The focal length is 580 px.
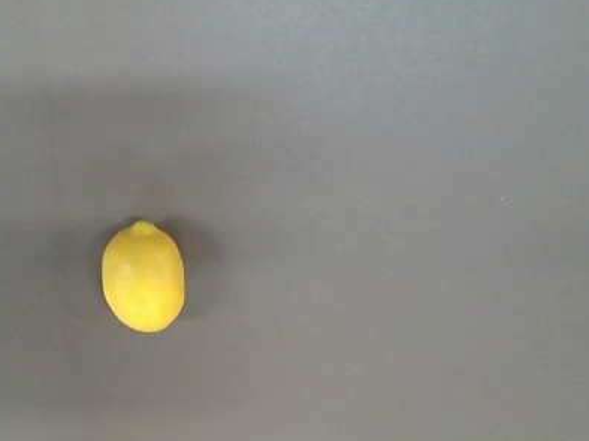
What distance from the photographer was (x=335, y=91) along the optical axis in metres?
0.455

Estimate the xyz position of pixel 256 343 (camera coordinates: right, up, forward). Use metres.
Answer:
(-0.034, -0.109, 0.508)

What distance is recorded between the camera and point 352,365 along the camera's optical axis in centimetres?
52.3

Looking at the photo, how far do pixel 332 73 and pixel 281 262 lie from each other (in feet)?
0.508

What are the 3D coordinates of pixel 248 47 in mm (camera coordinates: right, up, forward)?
(-35, 128, 439)

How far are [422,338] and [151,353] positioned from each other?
0.242 metres

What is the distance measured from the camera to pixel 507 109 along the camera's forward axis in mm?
473

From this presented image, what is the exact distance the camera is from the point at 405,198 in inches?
19.06

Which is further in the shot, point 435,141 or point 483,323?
point 483,323

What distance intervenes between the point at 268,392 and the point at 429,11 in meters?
0.341

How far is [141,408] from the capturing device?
1.692ft

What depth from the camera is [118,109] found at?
44.1cm

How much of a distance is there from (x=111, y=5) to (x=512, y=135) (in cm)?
32.0

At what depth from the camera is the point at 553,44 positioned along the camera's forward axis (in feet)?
1.516

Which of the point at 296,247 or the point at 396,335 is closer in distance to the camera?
the point at 296,247

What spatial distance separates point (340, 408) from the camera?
53.5 centimetres

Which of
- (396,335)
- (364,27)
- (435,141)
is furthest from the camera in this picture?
(396,335)

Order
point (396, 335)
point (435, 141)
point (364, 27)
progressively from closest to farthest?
1. point (364, 27)
2. point (435, 141)
3. point (396, 335)

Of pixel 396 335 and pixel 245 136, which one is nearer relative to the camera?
pixel 245 136

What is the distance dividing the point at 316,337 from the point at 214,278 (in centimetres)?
10.5

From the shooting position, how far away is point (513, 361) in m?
0.537

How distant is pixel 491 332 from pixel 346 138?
8.67 inches

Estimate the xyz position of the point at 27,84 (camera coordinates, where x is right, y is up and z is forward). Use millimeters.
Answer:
(-203, 104, 428)
